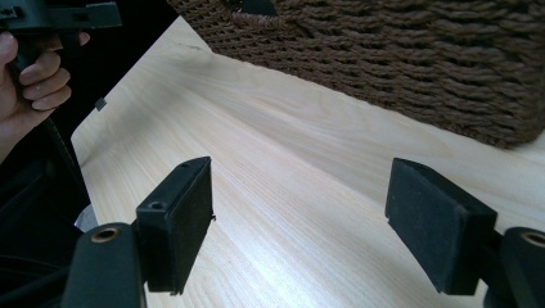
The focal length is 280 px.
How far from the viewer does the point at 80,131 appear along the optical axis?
1.734ft

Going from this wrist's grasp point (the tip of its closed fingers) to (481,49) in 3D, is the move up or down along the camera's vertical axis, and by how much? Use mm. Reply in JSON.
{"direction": "up", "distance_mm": 50}

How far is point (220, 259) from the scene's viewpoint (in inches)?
8.30

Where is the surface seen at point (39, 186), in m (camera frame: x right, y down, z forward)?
(-0.348, 0.048, 0.415)

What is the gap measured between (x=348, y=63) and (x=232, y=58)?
215 millimetres

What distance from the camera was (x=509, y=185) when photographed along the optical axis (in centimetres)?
14.1

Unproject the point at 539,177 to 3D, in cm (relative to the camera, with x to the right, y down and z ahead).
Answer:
(13.2, 1.1, 13.7)

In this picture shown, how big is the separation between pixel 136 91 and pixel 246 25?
12.35 inches

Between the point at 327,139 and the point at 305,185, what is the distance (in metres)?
0.041

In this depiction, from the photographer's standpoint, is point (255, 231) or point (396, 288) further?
point (255, 231)

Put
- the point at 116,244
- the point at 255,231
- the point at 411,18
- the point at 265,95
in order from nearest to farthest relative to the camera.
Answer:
the point at 116,244
the point at 411,18
the point at 255,231
the point at 265,95

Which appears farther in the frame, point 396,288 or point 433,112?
point 433,112

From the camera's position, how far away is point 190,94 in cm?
37.2

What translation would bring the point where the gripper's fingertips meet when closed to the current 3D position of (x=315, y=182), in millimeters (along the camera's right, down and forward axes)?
(23, 12, 89)

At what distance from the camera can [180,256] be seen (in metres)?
0.073

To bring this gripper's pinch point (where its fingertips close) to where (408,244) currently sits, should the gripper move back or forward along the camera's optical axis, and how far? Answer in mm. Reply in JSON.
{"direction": "back", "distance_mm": 25}

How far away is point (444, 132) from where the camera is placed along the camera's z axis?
0.171 m

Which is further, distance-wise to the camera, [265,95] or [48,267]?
[48,267]

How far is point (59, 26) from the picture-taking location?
300 millimetres

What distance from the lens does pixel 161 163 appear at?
32.3cm

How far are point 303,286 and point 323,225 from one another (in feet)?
0.129

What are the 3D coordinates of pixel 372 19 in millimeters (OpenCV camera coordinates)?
(50, -67, 138)

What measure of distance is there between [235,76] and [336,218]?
22.3 centimetres

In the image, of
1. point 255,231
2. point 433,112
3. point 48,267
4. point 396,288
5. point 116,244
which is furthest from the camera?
point 48,267

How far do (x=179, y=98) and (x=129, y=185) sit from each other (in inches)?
5.25

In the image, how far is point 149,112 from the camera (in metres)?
0.411

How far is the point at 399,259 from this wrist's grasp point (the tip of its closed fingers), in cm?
8.5
